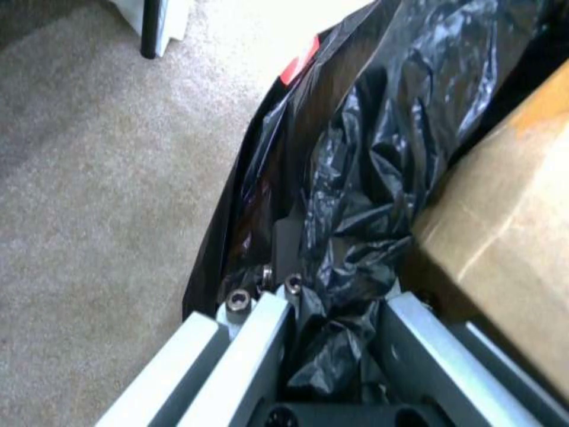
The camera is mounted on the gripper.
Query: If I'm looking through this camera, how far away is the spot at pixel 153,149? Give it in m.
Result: 0.463
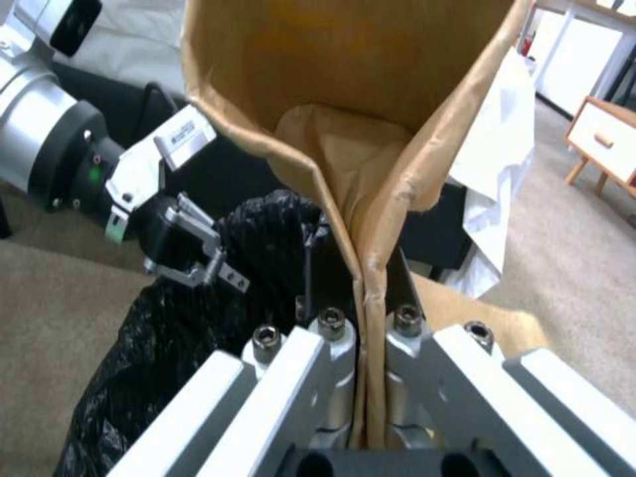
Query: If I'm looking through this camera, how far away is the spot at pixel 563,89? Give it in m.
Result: 3.352
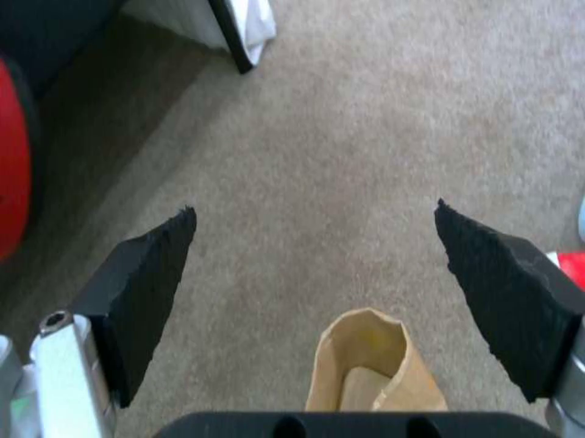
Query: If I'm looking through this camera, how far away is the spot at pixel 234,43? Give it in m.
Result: 0.506
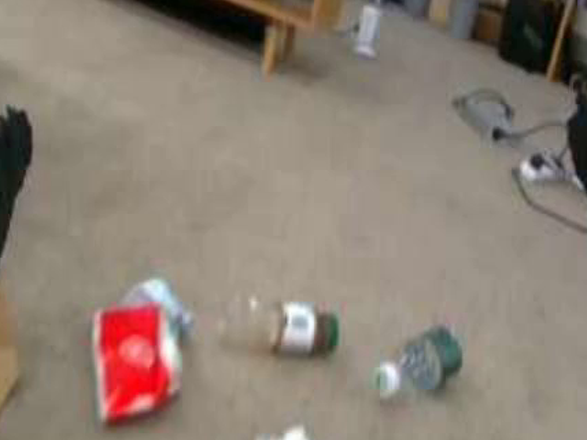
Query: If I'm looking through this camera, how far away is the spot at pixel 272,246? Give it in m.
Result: 1.183
